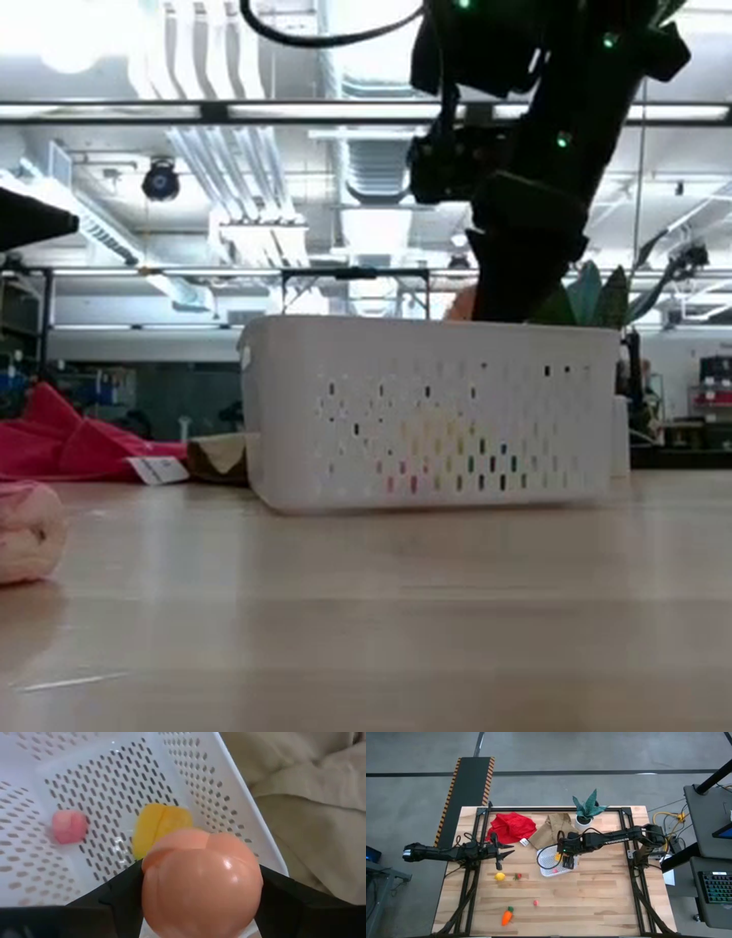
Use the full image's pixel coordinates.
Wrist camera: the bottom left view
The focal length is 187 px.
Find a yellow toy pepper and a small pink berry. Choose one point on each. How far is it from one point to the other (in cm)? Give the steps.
Yellow toy pepper: at (159, 827), depth ≈ 15.0 cm
Small pink berry: at (68, 826), depth ≈ 15.9 cm
Difference across the image ≈ 7.9 cm
Depth difference = 15.9 - 15.0 = 0.9 cm
Distance = √(difference across the image² + depth difference²) = √(7.9² + 0.9²) = 8.0 cm
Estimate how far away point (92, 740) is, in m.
0.18
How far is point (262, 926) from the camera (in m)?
0.09
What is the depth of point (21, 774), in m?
0.17
